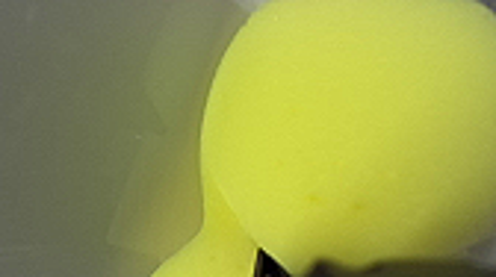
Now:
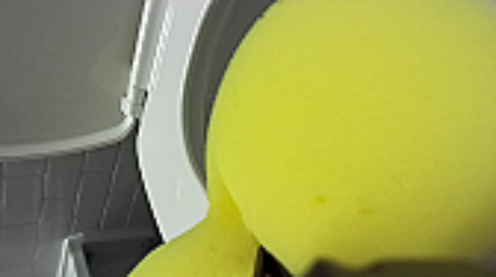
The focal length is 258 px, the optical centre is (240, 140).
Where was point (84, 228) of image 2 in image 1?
out of view
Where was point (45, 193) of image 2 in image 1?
out of view
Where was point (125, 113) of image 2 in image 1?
out of view
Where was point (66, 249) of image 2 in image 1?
out of view
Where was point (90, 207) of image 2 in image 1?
out of view
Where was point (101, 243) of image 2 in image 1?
out of view
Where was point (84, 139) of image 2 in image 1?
out of view
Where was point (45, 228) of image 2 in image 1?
out of view
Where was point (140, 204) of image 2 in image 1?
out of view
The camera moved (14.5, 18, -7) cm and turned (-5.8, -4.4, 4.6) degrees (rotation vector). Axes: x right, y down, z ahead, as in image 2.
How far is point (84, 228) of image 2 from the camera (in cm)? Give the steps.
Same point in image 1: out of view, so can't triangulate
Depth ≈ 83.2 cm
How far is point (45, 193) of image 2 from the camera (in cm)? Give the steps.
Same point in image 1: out of view, so can't triangulate
Depth ≈ 70.4 cm
